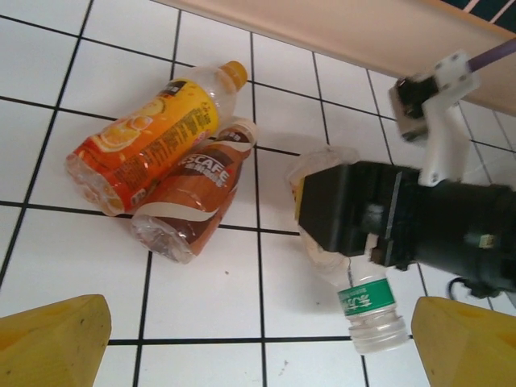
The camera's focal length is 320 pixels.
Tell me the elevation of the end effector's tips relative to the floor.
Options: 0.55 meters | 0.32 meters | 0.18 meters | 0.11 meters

0.18 meters

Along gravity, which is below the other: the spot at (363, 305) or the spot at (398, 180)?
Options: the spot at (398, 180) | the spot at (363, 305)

the spot at (363, 305)

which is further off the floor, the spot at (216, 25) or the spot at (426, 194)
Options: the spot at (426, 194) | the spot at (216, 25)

the spot at (426, 194)

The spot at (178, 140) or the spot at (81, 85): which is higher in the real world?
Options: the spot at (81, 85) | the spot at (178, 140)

the spot at (178, 140)

